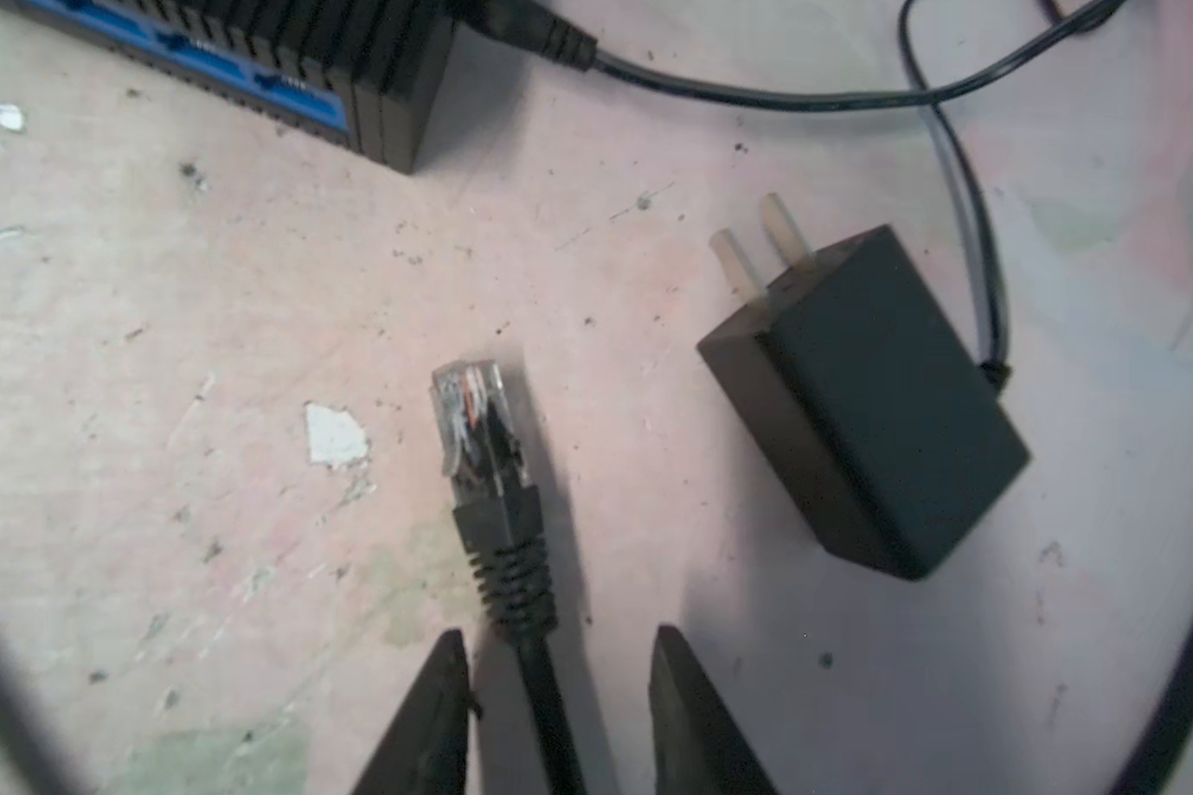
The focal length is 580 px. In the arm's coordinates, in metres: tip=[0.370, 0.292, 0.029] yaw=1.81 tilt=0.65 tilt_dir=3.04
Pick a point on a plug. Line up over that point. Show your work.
Plug: at (862, 395)
Going straight down, the gripper lands at: (542, 656)
Offset right in the image ≈ 0.053 m
Offset up in the image ≈ 0.039 m
Image right, in the arm's axes = (cos(yaw), sin(yaw)) = (cos(1.81), sin(1.81)) = (-0.237, 0.972)
Image up, in the arm's axes = (-sin(yaw), cos(yaw)) = (-0.972, -0.237)
Move = offset right * image right + offset up * image up = 0.053 * (-0.237, 0.972) + 0.039 * (-0.972, -0.237) = (-0.050, 0.042) m
Goal = tip + move = (0.370, 0.292) + (-0.050, 0.042) = (0.320, 0.334) m
Distance to move = sqrt((-0.050)^2 + 0.042^2) = 0.065 m
Lined up already (within 0.02 m)? 0.065 >= 0.02, so no
